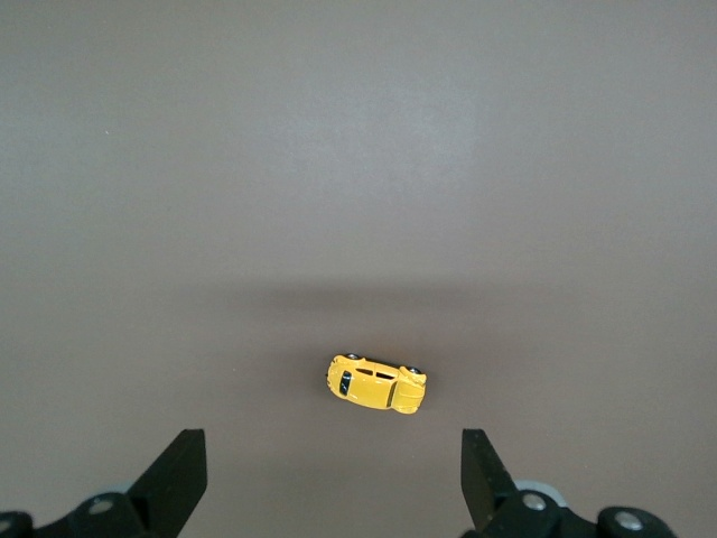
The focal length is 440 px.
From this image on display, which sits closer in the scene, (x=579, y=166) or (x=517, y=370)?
(x=579, y=166)

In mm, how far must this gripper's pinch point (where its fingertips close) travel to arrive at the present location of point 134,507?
72

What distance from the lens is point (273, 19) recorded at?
16.75 inches

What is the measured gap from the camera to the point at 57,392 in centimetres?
49.4

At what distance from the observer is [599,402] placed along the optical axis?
1.568 feet

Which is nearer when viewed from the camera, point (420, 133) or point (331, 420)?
point (420, 133)

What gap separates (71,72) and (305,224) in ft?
0.928

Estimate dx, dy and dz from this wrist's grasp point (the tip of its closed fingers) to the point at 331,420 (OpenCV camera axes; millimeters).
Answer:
(-25, 104, 327)

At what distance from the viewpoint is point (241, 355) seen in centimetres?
48.1

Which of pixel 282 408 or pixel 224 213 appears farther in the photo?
pixel 282 408

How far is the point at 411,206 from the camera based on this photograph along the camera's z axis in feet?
1.478

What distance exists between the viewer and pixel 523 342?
47.0 cm

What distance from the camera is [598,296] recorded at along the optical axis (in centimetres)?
46.0

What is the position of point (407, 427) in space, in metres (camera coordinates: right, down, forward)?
(0.051, 0.174, 0.490)

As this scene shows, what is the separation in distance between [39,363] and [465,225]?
19.65 inches

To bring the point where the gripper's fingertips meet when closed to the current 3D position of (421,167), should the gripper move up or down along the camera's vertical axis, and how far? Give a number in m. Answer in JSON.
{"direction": "up", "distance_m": 0.171}

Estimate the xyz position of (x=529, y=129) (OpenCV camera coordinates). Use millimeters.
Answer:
(169, -146, 435)

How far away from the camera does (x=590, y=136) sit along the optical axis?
435 millimetres

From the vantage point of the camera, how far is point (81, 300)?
18.74 inches

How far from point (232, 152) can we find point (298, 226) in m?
0.101

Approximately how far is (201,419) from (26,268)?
254 millimetres

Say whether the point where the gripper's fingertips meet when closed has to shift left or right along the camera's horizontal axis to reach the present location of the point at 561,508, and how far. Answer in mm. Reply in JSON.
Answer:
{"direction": "right", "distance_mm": 57}

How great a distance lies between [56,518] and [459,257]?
0.567 metres

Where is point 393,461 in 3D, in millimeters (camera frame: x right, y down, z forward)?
(36, 215, 496)

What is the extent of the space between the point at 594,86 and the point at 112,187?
504 mm
